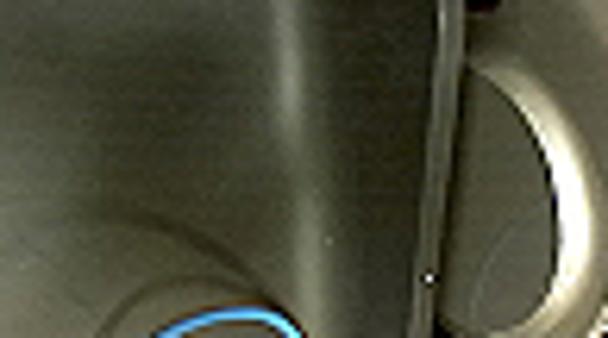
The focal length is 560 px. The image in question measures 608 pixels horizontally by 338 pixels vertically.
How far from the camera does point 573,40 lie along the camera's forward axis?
0.155 meters

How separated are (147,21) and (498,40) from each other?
0.352 ft

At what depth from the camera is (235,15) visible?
0.187 metres

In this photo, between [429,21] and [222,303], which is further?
[222,303]

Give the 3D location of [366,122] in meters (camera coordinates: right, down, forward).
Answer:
(0.022, -0.016, 0.197)

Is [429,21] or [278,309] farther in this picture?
[278,309]

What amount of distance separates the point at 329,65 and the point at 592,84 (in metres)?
0.086

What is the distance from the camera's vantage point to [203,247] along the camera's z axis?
0.663ft

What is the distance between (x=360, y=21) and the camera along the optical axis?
0.612 ft

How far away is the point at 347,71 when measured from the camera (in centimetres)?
19.5

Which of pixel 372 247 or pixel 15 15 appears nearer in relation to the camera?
pixel 15 15

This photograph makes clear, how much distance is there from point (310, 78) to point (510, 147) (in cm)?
7.3

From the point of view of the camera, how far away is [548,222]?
165mm

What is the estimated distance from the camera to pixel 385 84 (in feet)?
0.618

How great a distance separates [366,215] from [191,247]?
6.4 centimetres

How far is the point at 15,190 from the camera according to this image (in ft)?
0.557

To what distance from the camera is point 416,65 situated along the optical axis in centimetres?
18.0

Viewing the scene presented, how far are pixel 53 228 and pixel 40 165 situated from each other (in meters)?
0.019

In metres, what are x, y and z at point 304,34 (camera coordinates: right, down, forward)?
(0.001, -0.046, 0.196)

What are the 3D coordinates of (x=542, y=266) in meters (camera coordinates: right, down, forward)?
(0.076, 0.031, 0.170)

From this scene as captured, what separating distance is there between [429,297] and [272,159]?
0.262 feet
